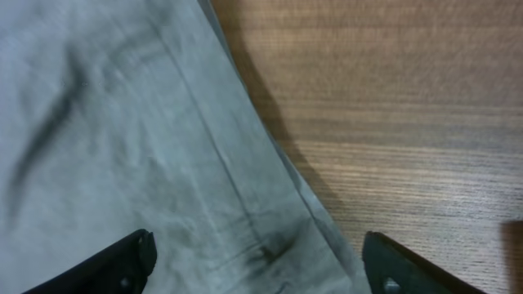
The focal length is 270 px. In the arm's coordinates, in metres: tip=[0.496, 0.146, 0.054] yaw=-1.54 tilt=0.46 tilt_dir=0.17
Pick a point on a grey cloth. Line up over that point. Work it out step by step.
Grey cloth: pixel (139, 147)
Spot straight below the gripper: (266, 207)
Gap right in the picture ≈ -0.080 m
Gap up in the picture ≈ 0.035 m
Picture right, in the arm's axes = (cos(yaw), sin(yaw)) = (cos(-1.54), sin(-1.54)) = (0.031, -1.000)
Picture up, in the arm's axes = (-sin(yaw), cos(yaw)) = (1.000, 0.031)
Move = gap right × picture right + gap up × picture up = -0.080 × (0.031, -1.000) + 0.035 × (1.000, 0.031) = (0.033, 0.081) m
Target = tip + move = (0.496, 0.146) + (0.033, 0.081) = (0.529, 0.227) m
Length of the move = √(0.033² + 0.081²) = 0.087 m
Lined up to begin with (within 0.02 m)? 0.087 ≥ 0.02, so no
